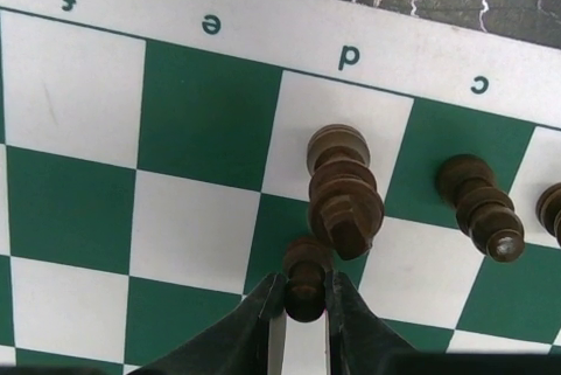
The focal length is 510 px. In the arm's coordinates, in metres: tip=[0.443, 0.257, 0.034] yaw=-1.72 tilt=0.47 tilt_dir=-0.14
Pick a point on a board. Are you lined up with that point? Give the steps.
Board: at (90, 89)
Where the gripper would land: (303, 283)
Gap right in the picture: about -0.057 m
Gap up in the picture: about 0.055 m
Picture right, in the arm's axes = (cos(yaw), sin(yaw)) = (cos(-1.72), sin(-1.72)) = (-0.149, -0.989)
Picture up, in the arm's axes = (-sin(yaw), cos(yaw)) = (0.989, -0.149)
Move = gap right * picture right + gap up * picture up = -0.057 * (-0.149, -0.989) + 0.055 * (0.989, -0.149) = (0.063, 0.048) m
Goal = tip + move = (0.443, 0.257) + (0.063, 0.048) = (0.506, 0.305) m
Distance to move = sqrt(0.063^2 + 0.048^2) = 0.079 m
Lined up (within 0.02 m)? 0.079 >= 0.02, so no
